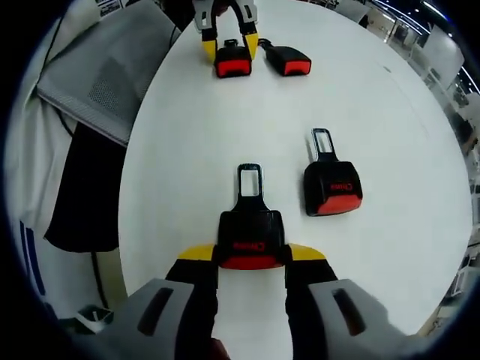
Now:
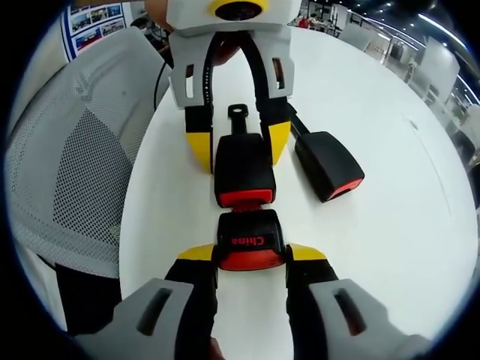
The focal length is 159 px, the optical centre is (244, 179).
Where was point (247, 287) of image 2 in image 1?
[227, 118]
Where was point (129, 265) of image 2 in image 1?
[141, 125]
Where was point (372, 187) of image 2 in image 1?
[329, 84]
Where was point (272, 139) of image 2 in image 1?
[248, 43]
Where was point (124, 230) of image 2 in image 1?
[143, 108]
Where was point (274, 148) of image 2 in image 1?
[250, 48]
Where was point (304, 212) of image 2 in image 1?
[269, 84]
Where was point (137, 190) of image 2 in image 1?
[156, 87]
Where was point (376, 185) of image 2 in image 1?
[333, 84]
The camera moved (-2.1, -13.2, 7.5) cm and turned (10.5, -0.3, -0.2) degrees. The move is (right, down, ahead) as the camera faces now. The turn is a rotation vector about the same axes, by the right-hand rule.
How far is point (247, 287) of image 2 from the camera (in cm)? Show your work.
Same point in image 1: (227, 118)
Lens distortion: too large to triangulate
Estimated depth: about 11.4 cm
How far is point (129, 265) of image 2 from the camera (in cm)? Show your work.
Same point in image 1: (141, 125)
Lens distortion: too large to triangulate
Estimated depth: about 11.6 cm
